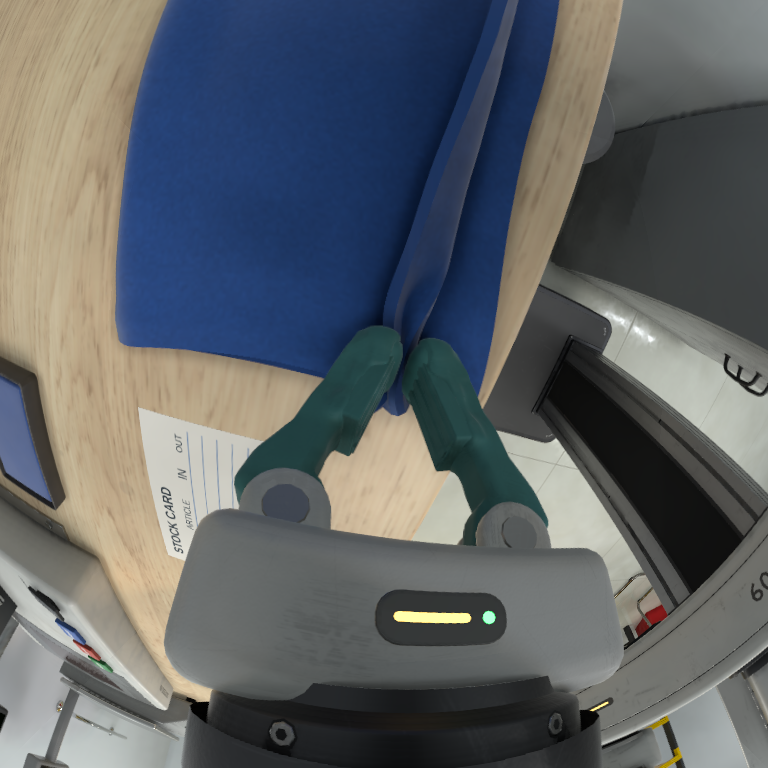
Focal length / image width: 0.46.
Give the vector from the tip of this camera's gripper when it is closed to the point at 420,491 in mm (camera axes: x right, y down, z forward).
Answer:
(12, 64, 50)

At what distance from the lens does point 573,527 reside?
1.493 m

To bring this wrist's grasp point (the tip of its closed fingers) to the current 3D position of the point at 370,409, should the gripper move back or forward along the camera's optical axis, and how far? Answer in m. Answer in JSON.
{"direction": "back", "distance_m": 0.029}

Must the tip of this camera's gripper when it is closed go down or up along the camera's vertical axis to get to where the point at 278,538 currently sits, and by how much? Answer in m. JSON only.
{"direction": "down", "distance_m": 0.030}

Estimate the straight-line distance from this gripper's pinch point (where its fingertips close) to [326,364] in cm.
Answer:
2.9

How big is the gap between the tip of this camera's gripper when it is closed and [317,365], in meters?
0.032

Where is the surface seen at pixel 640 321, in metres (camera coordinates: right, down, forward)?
(0.940, -0.229, 1.048)

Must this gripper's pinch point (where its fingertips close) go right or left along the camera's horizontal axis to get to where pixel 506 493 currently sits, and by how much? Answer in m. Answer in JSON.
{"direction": "right", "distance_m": 0.024}

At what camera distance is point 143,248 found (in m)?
0.106

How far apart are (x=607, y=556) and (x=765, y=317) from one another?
1942 mm

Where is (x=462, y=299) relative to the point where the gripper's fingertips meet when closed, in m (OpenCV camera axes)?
(0.023, -0.022, 0.005)

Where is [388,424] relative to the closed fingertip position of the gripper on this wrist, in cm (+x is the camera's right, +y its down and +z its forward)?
(-0.4, 2.7, 3.3)

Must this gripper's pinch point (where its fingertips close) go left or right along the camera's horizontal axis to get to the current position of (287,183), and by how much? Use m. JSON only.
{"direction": "left", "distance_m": 0.039}

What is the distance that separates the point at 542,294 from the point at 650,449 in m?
0.444

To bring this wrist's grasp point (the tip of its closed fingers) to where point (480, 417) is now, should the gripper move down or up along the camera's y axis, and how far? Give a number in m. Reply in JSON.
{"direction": "down", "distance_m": 0.019}

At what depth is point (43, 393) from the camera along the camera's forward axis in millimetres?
146

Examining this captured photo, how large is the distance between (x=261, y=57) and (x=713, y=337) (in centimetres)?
82.3

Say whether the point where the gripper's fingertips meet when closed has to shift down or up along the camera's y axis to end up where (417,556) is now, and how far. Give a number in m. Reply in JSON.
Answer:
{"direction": "down", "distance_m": 0.034}

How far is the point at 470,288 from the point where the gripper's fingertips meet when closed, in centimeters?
3.7

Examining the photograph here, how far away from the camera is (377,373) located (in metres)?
0.100
